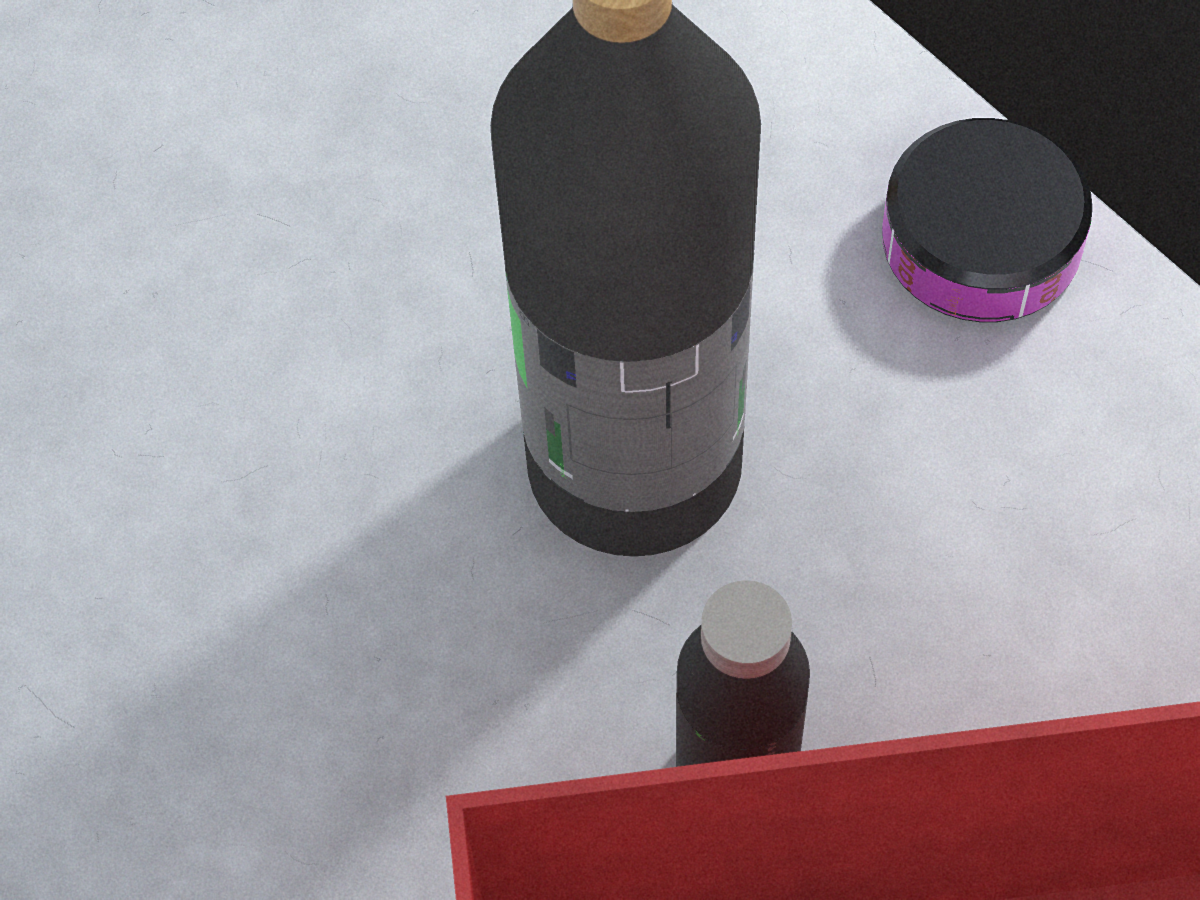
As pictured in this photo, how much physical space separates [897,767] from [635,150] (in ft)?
0.687

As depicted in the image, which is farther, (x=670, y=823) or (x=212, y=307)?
(x=212, y=307)

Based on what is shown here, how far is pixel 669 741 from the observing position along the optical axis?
944 mm

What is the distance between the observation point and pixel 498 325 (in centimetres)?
103.4

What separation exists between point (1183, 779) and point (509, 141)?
1.003 ft

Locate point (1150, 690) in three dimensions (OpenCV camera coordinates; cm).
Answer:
(21.3, 9.3, 94.9)

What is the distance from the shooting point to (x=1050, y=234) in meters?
1.007

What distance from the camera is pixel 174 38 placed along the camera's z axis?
1.110m

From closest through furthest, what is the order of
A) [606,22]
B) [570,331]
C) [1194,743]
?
1. [606,22]
2. [1194,743]
3. [570,331]

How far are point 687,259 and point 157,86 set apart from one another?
1.278 ft

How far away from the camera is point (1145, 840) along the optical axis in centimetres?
86.7

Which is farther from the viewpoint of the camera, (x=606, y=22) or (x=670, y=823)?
(x=670, y=823)

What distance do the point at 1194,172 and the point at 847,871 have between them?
890mm

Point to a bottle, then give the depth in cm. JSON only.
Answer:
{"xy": [741, 679], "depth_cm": 82.3}

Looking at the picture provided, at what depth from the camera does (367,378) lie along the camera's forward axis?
102.4 centimetres

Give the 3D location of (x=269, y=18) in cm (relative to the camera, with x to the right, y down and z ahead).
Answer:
(-15.0, -19.6, 111.4)

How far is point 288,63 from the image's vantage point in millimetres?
1101

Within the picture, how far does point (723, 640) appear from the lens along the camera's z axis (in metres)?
0.811
